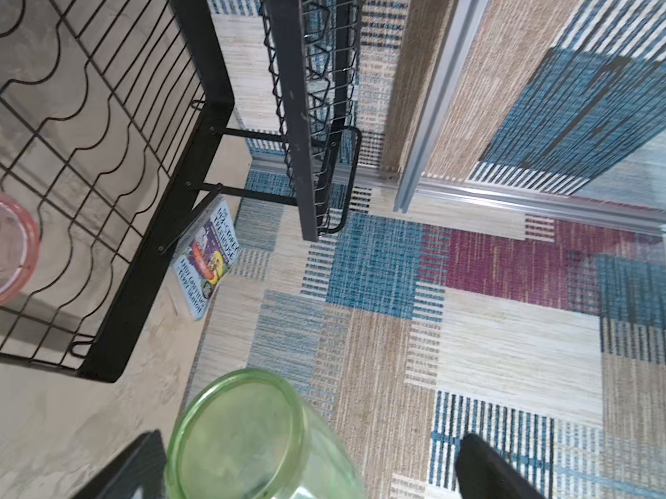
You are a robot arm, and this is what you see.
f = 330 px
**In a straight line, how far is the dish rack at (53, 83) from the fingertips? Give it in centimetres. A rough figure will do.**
37

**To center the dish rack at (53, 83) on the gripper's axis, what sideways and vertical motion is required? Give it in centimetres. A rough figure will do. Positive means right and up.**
[-23, 9]

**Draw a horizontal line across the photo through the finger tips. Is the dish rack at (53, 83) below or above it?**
above

